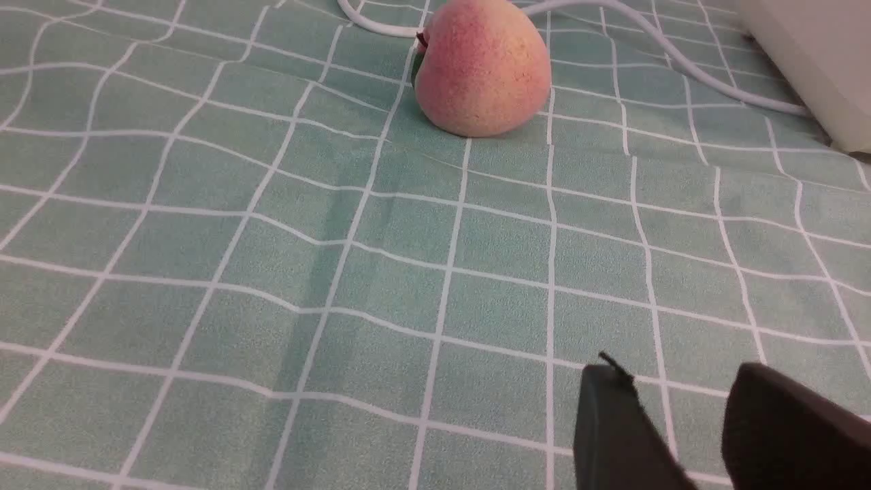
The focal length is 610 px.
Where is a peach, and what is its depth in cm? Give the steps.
Pixel: (482, 63)
Opposite edges: (416, 68), (550, 68)
Span in the image = 550 - 416 = 134 px
True span: about 7.1 cm
Depth = focal length * true span / span in the image = 610 * 7.1 / 134 = 32.3 cm
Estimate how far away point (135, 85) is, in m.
0.321
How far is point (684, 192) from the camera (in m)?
0.341
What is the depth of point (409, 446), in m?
0.206
